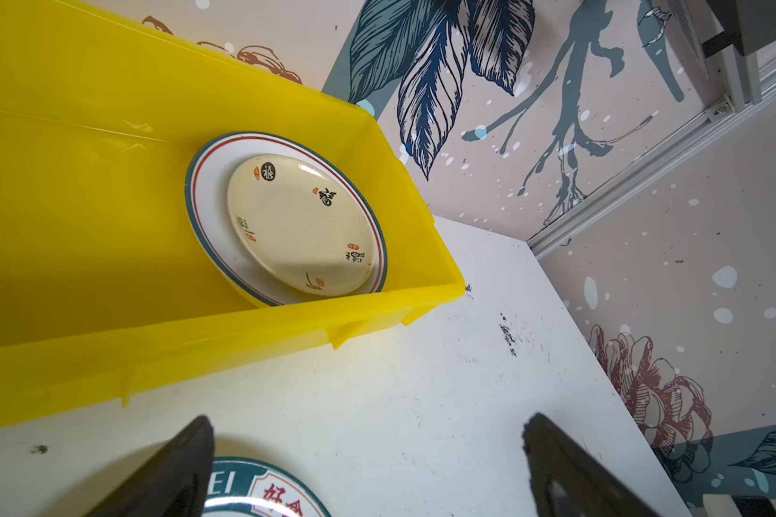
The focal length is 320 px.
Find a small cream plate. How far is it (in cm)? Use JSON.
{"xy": [301, 223], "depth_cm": 32.2}
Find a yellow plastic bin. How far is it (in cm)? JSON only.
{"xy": [84, 237], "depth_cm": 22.7}
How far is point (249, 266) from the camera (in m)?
0.25
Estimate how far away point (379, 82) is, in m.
0.38
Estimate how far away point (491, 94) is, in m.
0.44
